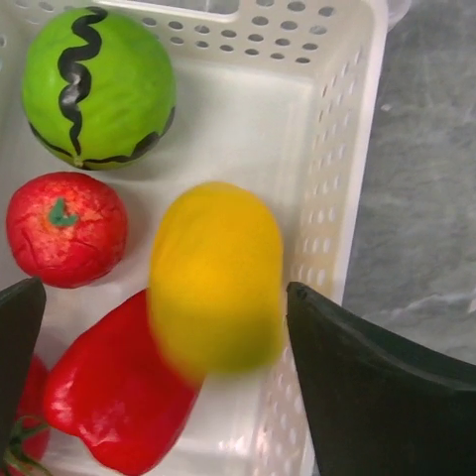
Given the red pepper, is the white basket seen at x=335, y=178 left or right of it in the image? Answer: right
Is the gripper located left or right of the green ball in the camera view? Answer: right
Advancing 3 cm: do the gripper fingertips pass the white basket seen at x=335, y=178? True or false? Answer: false
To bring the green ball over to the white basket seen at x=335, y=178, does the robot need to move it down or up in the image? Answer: down
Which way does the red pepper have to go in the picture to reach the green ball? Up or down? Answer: up
